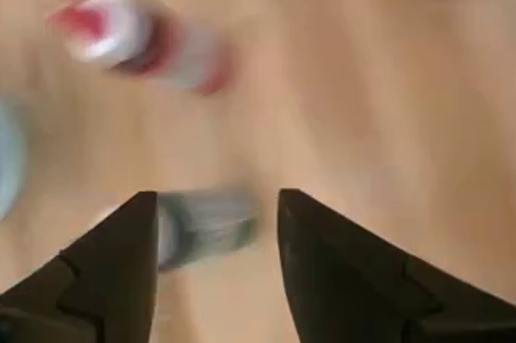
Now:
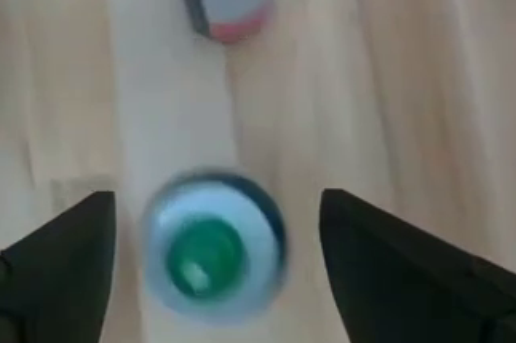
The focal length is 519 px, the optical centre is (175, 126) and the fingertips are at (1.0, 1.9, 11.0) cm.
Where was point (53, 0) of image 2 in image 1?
[110, 94]
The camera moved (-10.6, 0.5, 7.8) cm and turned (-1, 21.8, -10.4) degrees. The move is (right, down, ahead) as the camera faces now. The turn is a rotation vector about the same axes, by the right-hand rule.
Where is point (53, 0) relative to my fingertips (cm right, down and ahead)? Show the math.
Same point in image 1: (110, 94)
Lens distortion: small
Corrected for the turn = (110, 94) rotated by (1, -21.8, 10.4) degrees = (-102, 48)
Shift in x = -102 − 53 = -155 px
Pixels from centre = -102 − 175 = -277 px
Depth = (focal length × move right − pixels from centre × move ahead) ÷ shift = (519 × (-10.6) − (-277) × 7.8) ÷ (-155) = (-5501.4 − (-2160.6)) ÷ (-155) = -3340.8 ÷ (-155) = 21.6 cm
Right of the camera = (x − centre x) × depth ÷ focal length = (53 − 175) × 21.6 ÷ 519 = -5.1 cm
Down from the camera = (y − centre y) × depth ÷ focal length = (0 − 126) × 21.6 ÷ 519 = -5.2 cm
Offset = (right, down, depth) − fingertips = (-5.1, -5.2, 21.6) − (1.0, 1.9, 11.0) = (-6.1, -7.1, 10.6) cm
Would closing now pinch that exact spot? no
